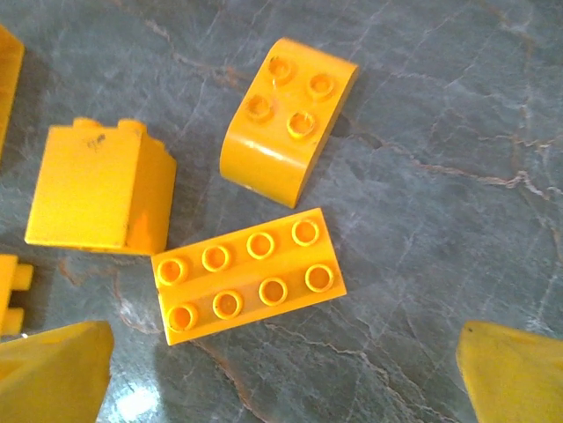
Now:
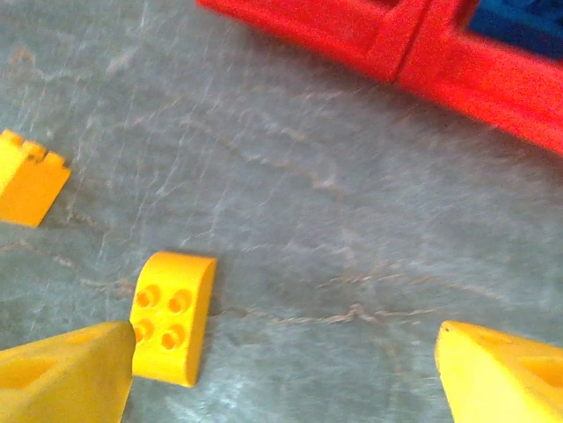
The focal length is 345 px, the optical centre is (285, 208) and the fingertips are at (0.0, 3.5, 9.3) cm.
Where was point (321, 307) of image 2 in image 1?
[478, 164]
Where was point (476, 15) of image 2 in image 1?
out of view
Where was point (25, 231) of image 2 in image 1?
out of view
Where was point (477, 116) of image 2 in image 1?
out of view
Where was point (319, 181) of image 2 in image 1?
[507, 23]
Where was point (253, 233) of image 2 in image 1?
[411, 58]
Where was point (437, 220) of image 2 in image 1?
out of view
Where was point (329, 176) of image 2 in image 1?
[521, 22]
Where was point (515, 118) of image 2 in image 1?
out of view
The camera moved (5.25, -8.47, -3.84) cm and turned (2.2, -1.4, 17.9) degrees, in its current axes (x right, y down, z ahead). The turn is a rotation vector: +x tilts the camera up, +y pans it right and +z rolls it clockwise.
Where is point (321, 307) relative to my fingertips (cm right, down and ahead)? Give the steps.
Same point in image 1: (478, 164)
Lens distortion: small
Without the rotation = (478, 164) rotated by (-2.2, 1.4, -17.9) degrees = (467, 118)
Disparity in y = 118 - 307 = -189 px
Pixels from centre = 118 - 208 = -90 px
Depth = (focal length · move down - pixels from centre · move ahead) / disparity = (345 · (-8.47) - (-90) · (-3.84)) / (-189) = (-2922.15 - 345.6) / (-189) = -3267.75 / (-189) = 17.3 cm
Right of the camera = (x - centre x) · depth / focal length = (321 - 285) · 17.3 / 345 = 1.8 cm
Down from the camera = (y - centre y) · depth / focal length = (307 - 208) · 17.3 / 345 = 5.0 cm
Offset = (right, down, depth) - fingertips = (1.8, 5.0, 17.3) - (0.0, 3.5, 9.3) = (1.8, 1.5, 8.0) cm
Between the fingers? no
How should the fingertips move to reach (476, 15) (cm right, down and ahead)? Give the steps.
Same point in image 1: out of view, so can't triangulate
Depth by eye ≈ 17.3 cm
Right of the camera ≈ 9.7 cm
Down from the camera ≈ -9.8 cm
Offset = (right, down, depth) - fingertips = (9.7, -9.8, 17.3) - (0.0, 3.5, 9.3) = (9.7, -13.3, 8.0) cm
Between the fingers? no
